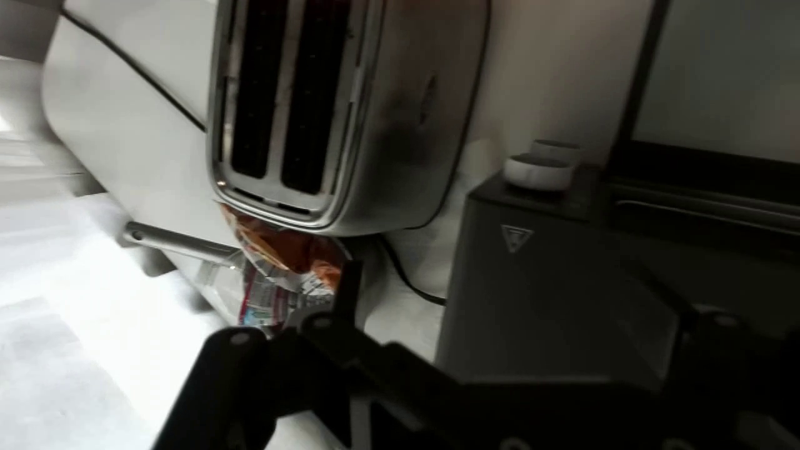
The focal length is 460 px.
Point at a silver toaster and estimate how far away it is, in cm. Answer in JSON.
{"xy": [345, 75], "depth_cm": 31.3}
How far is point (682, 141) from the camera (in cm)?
37.8
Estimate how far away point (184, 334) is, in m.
0.601
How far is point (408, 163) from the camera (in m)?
0.367
